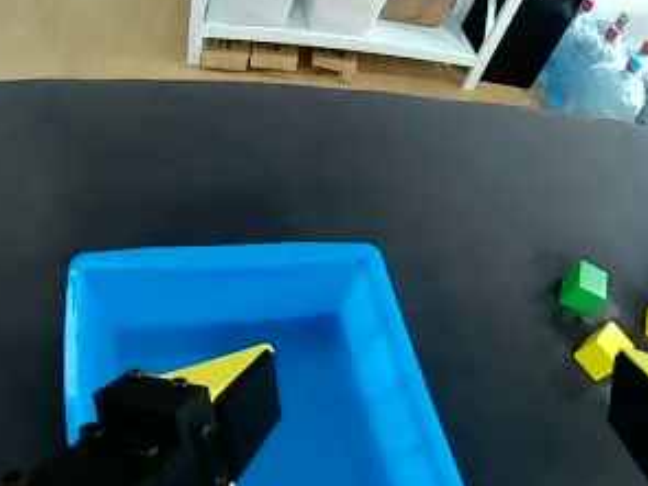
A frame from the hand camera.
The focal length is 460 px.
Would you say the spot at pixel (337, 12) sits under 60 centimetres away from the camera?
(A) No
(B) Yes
A
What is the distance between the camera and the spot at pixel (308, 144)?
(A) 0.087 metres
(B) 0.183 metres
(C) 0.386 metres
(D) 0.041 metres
C
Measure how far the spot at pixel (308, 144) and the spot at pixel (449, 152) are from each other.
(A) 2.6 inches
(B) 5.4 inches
B
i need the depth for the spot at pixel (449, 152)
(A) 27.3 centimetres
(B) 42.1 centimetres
B
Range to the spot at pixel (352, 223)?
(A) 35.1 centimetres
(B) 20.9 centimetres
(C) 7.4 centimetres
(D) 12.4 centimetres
A
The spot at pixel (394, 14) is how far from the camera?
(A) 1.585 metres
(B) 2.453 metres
A
